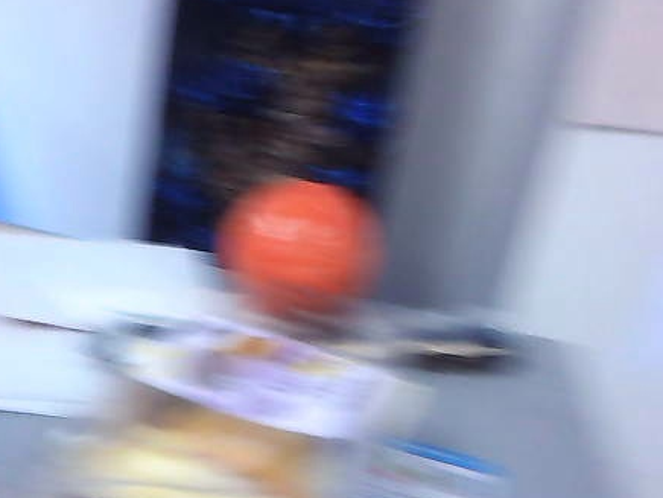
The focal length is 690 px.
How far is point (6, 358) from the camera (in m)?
0.291
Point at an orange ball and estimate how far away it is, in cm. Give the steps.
Location: (298, 241)
Endpoints: (294, 179), (304, 311)
Span in the image = sqrt((304 - 294)**2 + (311 - 179)**2) = 132 px
Real span ~ 7.0 cm
Depth = focal length * real span / span in the image = 690 * 7.0 / 132 = 36.6 cm
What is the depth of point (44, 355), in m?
0.298
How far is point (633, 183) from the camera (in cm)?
50.4
